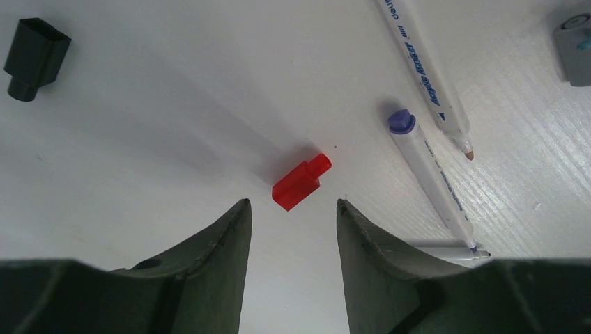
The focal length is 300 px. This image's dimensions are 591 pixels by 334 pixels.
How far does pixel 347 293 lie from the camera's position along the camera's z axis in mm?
117

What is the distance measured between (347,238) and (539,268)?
8.3cm

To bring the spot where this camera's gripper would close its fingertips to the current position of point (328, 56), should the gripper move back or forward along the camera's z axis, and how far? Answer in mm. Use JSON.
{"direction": "back", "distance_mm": 20}

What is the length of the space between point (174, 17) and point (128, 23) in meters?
0.02

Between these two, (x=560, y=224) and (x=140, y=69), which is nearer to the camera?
(x=140, y=69)

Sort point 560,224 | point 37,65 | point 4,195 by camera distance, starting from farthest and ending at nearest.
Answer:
1. point 560,224
2. point 4,195
3. point 37,65

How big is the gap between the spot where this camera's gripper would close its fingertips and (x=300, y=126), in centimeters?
3.8

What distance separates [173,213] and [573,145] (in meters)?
0.22

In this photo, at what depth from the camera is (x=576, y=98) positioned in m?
0.14

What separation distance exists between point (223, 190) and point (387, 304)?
0.12m

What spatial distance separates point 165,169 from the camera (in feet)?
0.51

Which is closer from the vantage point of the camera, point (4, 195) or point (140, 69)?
point (140, 69)

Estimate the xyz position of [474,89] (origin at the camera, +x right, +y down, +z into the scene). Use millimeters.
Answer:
(83, -37, 139)

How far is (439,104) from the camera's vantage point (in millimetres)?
134

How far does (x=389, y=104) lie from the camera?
0.466ft

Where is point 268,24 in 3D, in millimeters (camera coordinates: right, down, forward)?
(-12, -59, 122)

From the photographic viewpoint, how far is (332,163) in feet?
0.52

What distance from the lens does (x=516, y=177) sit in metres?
0.17

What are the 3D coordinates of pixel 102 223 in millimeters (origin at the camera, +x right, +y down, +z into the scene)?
(-114, 32, 173)

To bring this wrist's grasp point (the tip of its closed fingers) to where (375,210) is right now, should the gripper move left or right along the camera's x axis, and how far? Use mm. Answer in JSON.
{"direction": "right", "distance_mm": 47}

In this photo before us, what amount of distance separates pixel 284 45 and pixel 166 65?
0.05 meters

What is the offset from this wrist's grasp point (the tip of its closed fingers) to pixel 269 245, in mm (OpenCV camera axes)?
(-16, 30, 37)

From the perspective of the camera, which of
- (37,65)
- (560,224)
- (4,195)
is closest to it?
(37,65)

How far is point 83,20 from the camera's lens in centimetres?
11.9

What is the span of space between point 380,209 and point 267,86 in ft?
0.31

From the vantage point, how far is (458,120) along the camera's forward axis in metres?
0.14

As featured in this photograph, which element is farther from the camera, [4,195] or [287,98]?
[4,195]
